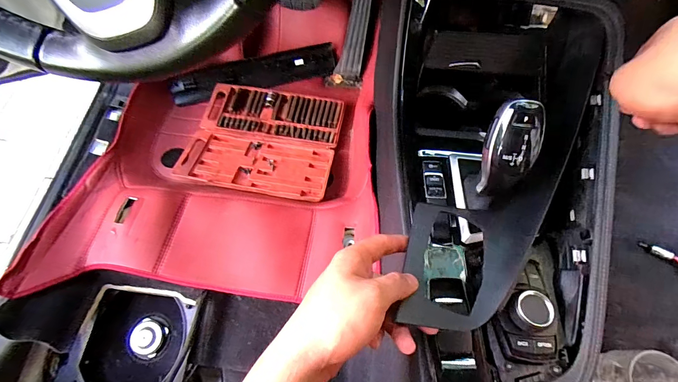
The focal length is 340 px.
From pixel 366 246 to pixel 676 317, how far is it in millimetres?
626

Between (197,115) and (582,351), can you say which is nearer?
(582,351)

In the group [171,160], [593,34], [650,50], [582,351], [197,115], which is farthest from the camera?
[197,115]

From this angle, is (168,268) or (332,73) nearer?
(168,268)

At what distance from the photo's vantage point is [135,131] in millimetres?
730

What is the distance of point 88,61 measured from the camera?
8.69 inches

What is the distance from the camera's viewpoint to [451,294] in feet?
1.207

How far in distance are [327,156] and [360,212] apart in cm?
18.2

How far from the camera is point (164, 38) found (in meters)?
0.208

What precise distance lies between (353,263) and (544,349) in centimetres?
21.4

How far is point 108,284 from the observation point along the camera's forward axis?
0.582 meters

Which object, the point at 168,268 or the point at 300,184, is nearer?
the point at 168,268

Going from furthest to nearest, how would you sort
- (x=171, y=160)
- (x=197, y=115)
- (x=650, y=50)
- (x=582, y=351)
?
1. (x=197, y=115)
2. (x=171, y=160)
3. (x=582, y=351)
4. (x=650, y=50)

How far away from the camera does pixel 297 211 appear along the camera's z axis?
0.649 meters

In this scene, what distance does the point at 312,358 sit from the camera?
0.248 meters

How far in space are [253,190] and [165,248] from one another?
7.40 inches

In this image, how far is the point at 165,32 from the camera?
0.676ft

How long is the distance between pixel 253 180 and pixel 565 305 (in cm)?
55.7

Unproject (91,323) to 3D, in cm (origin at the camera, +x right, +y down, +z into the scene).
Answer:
(-43.1, 23.1, 58.6)

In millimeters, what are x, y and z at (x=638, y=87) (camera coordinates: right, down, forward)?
(223, -77, 250)

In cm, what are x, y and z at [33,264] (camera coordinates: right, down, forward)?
(-47.8, 11.4, 52.6)

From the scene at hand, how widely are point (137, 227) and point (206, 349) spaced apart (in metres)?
0.247

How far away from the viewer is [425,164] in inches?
17.60
